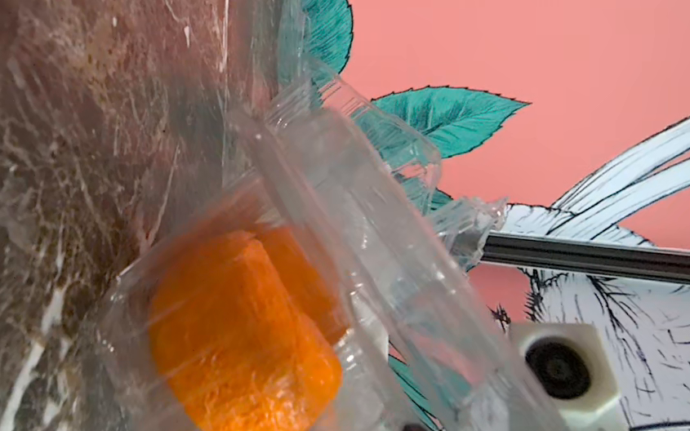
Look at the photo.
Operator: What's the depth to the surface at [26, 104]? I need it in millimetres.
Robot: Estimated at 94 millimetres.
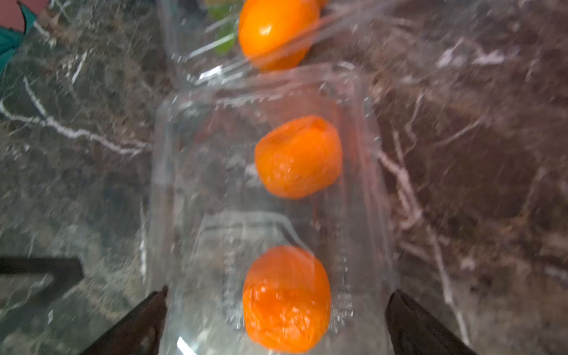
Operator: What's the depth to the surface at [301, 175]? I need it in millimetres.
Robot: Estimated at 139 millimetres.
